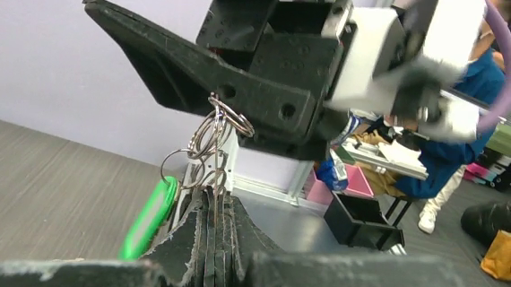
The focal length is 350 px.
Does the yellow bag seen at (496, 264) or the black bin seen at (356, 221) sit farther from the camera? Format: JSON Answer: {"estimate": "yellow bag"}
